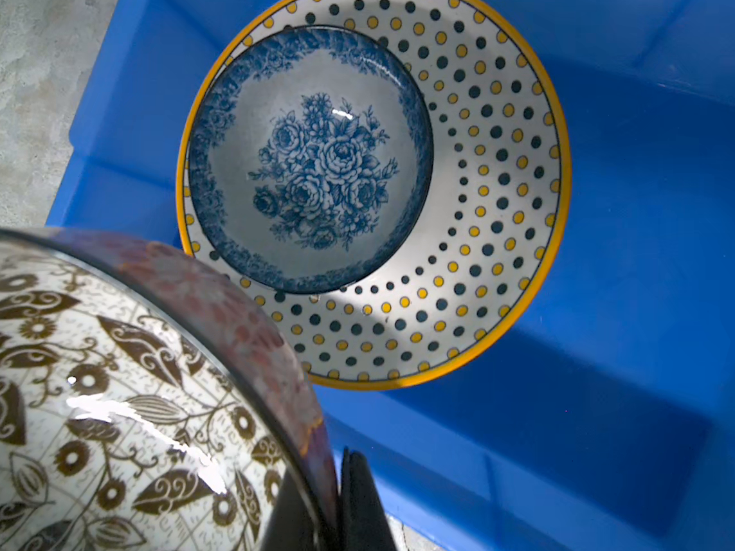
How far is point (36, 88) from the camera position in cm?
33.9

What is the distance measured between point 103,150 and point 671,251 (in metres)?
0.31

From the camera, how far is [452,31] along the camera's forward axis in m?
0.23

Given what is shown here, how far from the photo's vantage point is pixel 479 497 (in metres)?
0.20

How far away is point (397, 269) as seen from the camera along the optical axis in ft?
0.81

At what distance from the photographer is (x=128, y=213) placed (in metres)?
0.25

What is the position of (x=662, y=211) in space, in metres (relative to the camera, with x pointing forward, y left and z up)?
(0.250, -0.157, 0.034)

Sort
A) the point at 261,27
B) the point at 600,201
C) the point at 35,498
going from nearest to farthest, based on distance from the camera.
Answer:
the point at 35,498 → the point at 261,27 → the point at 600,201

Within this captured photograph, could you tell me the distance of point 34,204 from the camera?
1.109ft

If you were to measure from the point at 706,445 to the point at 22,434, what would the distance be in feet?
0.98

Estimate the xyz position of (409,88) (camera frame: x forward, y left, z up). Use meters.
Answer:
(0.187, -0.018, 0.077)

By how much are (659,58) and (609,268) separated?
0.342 ft

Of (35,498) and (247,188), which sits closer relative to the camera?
(35,498)

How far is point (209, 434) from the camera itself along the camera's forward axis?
0.472 ft

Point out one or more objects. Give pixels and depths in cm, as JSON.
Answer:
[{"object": "blue-floral bowl", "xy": [312, 161], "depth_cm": 23.4}, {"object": "leaf-patterned bowl", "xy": [39, 415], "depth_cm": 12.9}, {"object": "blue plastic bin", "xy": [692, 48], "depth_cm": 21.3}]

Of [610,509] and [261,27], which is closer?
[261,27]

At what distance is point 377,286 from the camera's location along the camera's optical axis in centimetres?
24.8

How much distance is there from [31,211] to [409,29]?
33.4 centimetres
